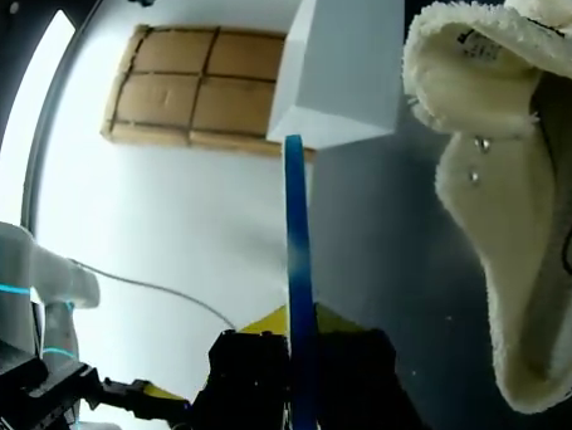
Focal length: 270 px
The distance between the lens and point (395,247) is 0.3 metres.
Point (98,116) is more remote from the camera than point (443,83) by 1.3 metres.
The estimated depth of point (148,42) from the camera is 1.3 metres.
The real-world distance between point (98,116) and point (395,247) is approximately 1.9 metres.
The photo places point (110,67) at a depth of 1.3 metres.
From the viewpoint of this photo, point (201,247) is 1.5 metres away.
